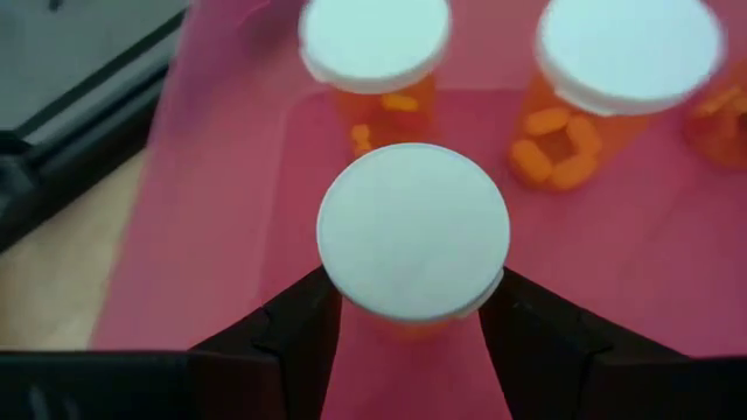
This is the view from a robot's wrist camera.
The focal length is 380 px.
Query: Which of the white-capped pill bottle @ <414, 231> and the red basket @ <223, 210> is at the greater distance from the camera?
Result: red basket
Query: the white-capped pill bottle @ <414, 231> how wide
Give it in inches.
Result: 1.5
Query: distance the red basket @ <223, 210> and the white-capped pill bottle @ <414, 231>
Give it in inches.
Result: 4.4
